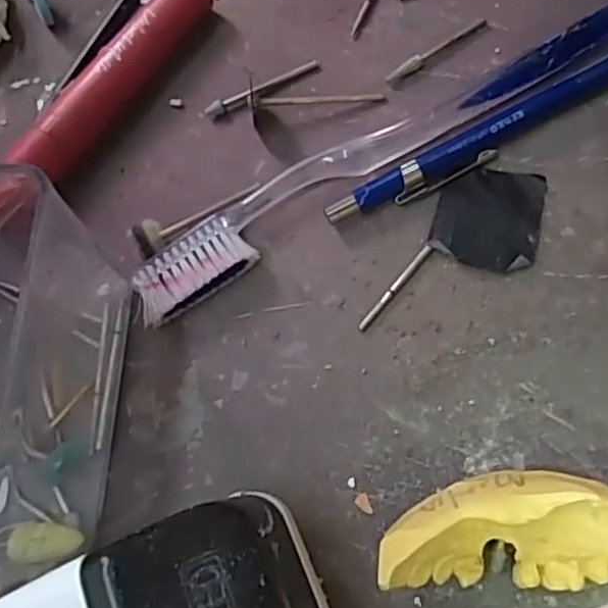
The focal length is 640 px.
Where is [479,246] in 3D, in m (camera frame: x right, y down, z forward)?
(0.055, -0.018, 0.192)

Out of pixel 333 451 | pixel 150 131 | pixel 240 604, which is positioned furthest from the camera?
pixel 150 131

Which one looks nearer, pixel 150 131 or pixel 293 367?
pixel 293 367

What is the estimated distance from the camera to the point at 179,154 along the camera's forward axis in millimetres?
227

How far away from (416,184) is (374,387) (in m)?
0.07

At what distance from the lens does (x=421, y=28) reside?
0.22 meters

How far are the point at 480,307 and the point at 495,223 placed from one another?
27 mm

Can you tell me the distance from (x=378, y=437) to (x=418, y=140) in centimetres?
9.5

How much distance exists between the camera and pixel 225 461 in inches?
7.57

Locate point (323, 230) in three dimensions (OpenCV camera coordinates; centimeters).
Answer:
(0.7, -2.4, 20.7)

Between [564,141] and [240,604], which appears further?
[564,141]

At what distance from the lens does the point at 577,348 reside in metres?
0.18

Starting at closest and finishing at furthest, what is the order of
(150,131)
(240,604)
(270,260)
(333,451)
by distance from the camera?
1. (240,604)
2. (333,451)
3. (270,260)
4. (150,131)

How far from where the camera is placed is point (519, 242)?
0.19m

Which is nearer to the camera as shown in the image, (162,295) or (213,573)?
(213,573)

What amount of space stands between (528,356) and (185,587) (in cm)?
11.0

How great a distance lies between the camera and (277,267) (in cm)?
20.6

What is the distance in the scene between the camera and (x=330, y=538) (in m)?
0.18

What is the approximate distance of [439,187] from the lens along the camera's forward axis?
0.20m

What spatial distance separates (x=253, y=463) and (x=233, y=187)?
0.09 metres

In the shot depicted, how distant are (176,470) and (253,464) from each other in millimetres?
22

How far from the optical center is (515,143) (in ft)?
0.66

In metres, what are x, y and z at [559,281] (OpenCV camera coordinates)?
(0.078, -0.007, 0.187)
